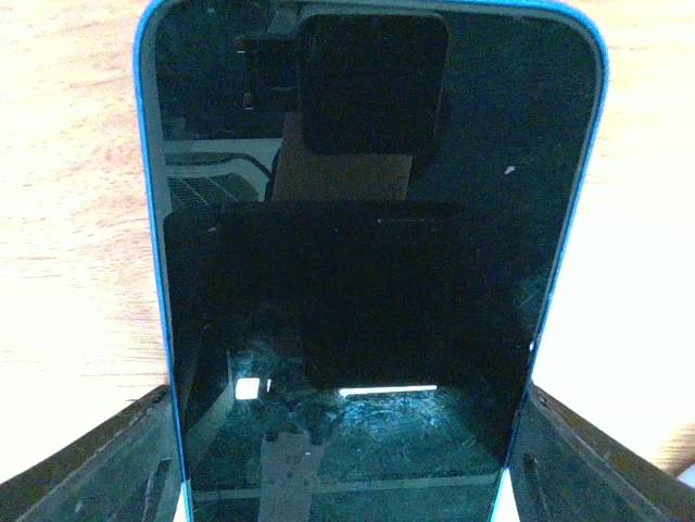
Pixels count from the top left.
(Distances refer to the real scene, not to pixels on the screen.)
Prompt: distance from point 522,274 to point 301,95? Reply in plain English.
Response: From point 522,274 to point 301,95 it is 5.3 cm.

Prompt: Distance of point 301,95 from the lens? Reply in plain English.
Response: Relative to the camera, point 301,95 sits at a depth of 7.0 cm.

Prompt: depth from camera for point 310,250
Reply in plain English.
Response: Relative to the camera, point 310,250 sits at a depth of 7.9 cm.

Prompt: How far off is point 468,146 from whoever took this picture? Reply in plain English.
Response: Looking through the camera, point 468,146 is about 7.4 cm away.

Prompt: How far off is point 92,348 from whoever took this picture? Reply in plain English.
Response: From the lens, point 92,348 is about 9.3 cm away.

